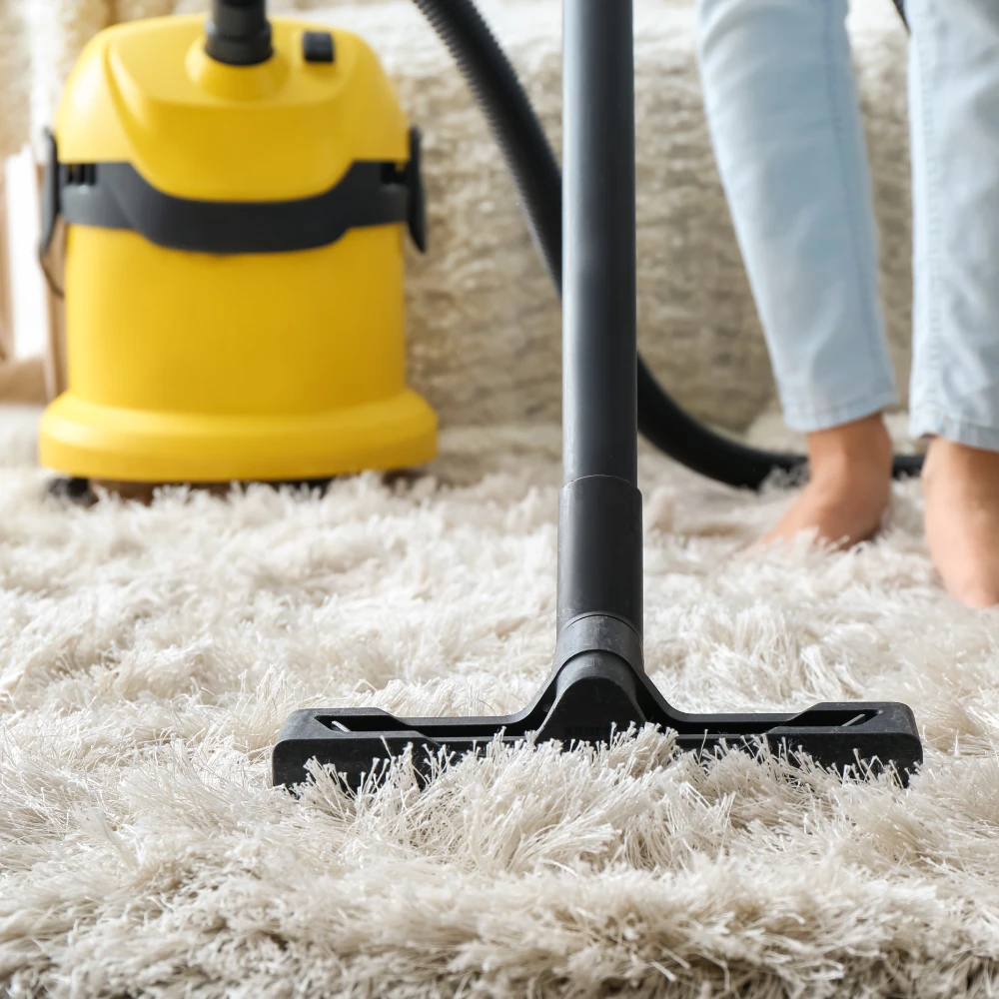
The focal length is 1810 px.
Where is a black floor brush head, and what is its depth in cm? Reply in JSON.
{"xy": [597, 717], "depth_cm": 79.0}
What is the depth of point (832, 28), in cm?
118.2
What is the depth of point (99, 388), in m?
1.402
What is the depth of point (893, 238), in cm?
160.1
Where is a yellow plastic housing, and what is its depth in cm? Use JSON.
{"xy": [232, 313], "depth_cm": 137.6}
